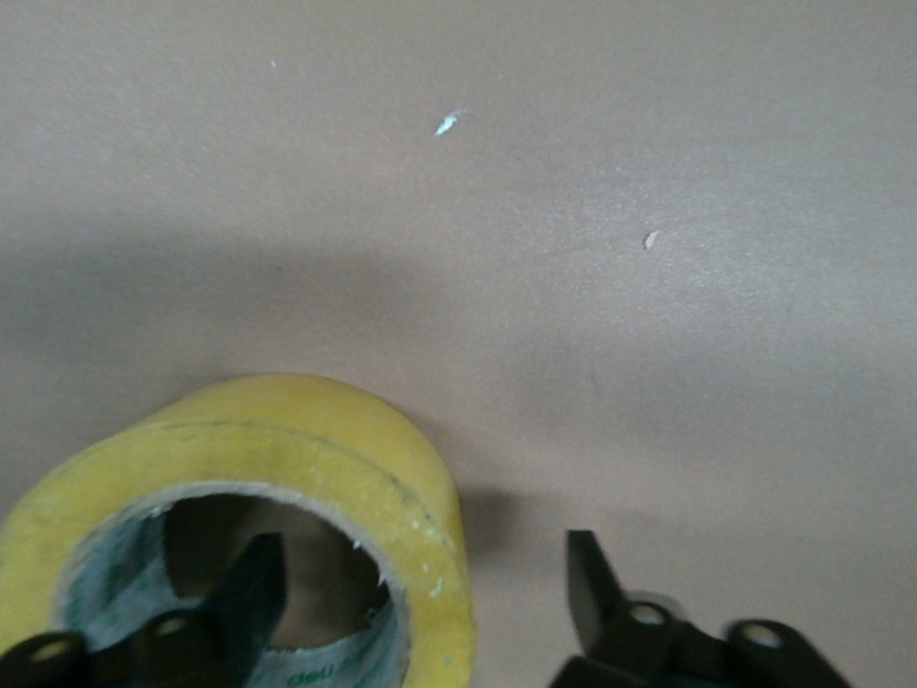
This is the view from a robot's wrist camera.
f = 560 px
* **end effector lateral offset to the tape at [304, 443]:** 2.2 centimetres left
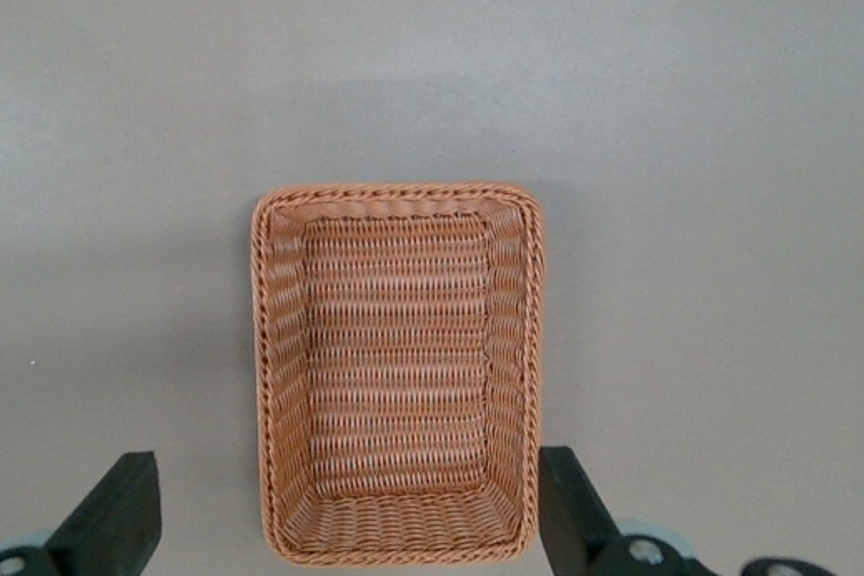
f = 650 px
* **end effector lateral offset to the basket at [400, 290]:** 2.3 centimetres right
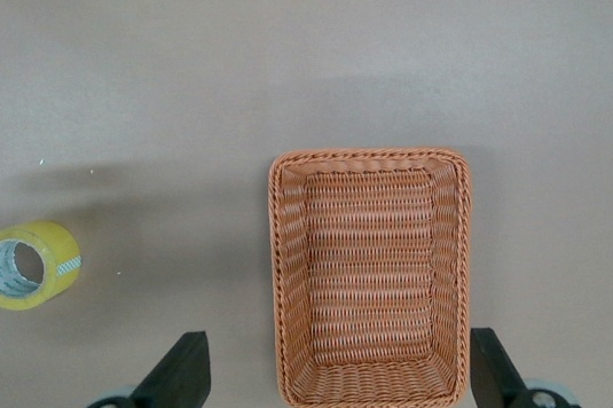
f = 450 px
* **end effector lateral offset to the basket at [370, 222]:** 1.7 centimetres right
